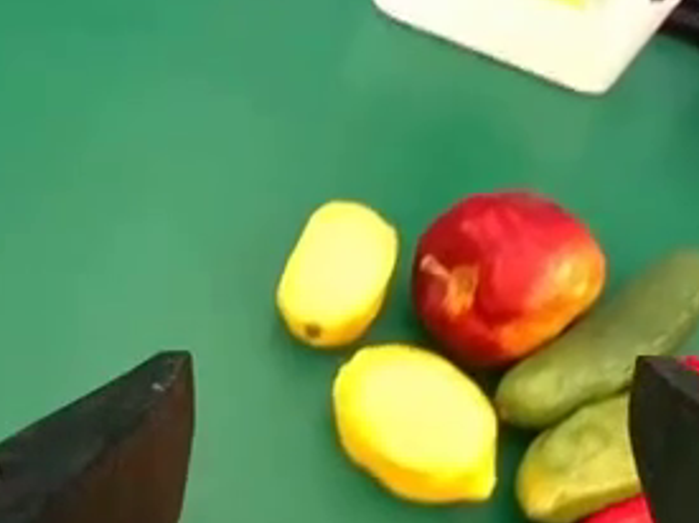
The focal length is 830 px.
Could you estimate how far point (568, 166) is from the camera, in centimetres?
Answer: 50.6 cm
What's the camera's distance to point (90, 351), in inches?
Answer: 12.9 in
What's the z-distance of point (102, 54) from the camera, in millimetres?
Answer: 450 mm
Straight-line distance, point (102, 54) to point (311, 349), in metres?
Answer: 0.214 m
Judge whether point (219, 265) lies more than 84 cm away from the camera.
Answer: no
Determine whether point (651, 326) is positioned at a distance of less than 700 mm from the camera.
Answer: yes
